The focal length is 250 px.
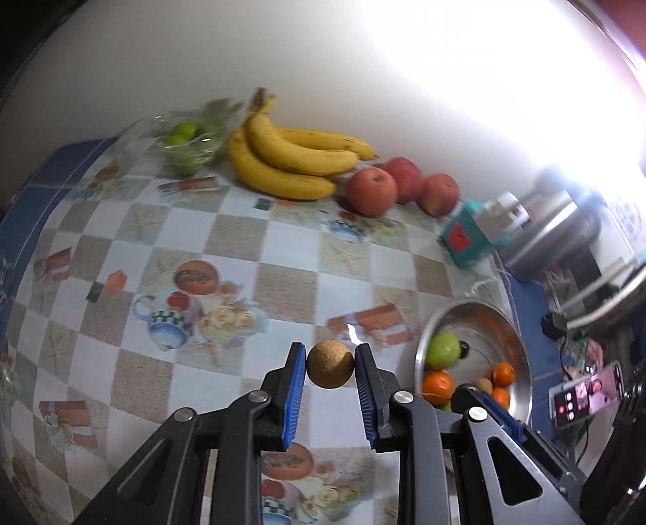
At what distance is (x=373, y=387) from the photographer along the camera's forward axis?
3.24 inches

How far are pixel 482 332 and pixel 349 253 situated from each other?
227 millimetres

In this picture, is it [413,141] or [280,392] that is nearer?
[280,392]

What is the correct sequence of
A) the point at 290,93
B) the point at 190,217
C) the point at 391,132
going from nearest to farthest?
1. the point at 190,217
2. the point at 290,93
3. the point at 391,132

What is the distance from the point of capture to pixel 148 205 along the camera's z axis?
25.6cm

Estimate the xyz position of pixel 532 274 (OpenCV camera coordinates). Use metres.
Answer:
(0.437, -0.023, 0.395)

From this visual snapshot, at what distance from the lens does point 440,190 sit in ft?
1.207

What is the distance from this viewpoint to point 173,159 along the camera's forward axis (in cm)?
26.9

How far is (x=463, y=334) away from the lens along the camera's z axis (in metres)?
0.299

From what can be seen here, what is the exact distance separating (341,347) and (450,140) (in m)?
0.450

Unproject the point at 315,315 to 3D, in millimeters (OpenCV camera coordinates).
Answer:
(-13, 32, 257)

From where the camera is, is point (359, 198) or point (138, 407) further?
point (359, 198)

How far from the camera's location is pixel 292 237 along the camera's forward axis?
0.963 ft

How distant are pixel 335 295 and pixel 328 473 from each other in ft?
0.619

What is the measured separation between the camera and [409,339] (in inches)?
10.80

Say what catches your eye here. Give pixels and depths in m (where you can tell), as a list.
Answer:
- phone (585,397)
- small round brown fruit (330,369): 0.119 m

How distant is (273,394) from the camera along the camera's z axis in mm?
80

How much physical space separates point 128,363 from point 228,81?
0.427m
